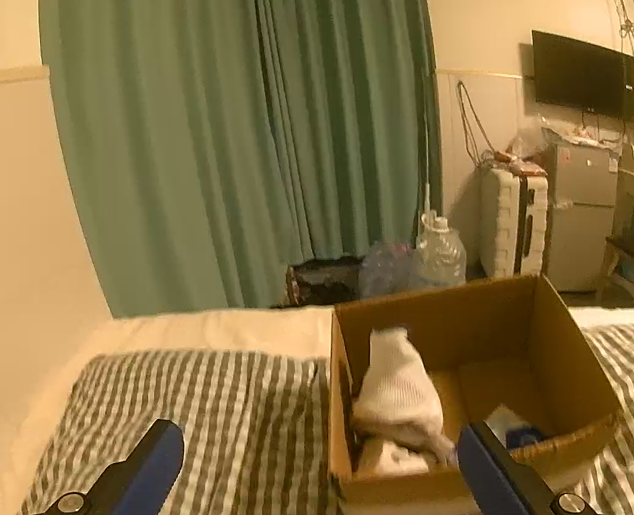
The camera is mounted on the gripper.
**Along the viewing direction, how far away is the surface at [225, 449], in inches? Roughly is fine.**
Estimated at 13 in.

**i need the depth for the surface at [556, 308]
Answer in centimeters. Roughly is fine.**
I'd estimate 30 cm.

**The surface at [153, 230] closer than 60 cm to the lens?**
nope

